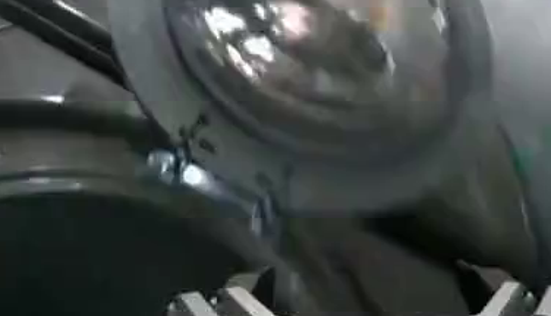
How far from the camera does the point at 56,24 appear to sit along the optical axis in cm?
66.6

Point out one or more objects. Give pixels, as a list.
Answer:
- door (302,29)

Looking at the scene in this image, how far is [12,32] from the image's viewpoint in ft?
1.918

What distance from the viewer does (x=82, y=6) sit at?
662 millimetres

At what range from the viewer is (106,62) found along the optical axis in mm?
656

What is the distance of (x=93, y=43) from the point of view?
65.8 cm

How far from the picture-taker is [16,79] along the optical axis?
53.2cm
